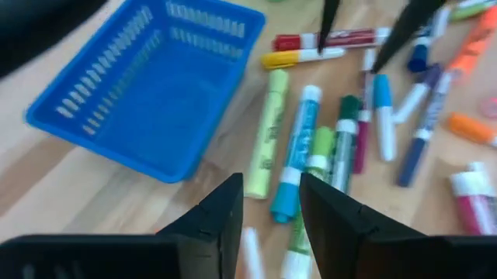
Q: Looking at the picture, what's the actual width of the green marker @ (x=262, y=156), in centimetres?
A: The green marker @ (x=262, y=156): about 1.6 centimetres.
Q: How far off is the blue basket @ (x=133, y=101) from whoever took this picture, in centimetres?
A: Roughly 22.8 centimetres.
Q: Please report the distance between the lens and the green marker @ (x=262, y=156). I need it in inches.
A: Close to 7.7 inches.
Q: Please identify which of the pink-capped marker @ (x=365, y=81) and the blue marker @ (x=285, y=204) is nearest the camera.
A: The closer one is the blue marker.
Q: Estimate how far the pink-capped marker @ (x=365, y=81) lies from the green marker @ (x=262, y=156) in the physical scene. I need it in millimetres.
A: approx 136 millimetres
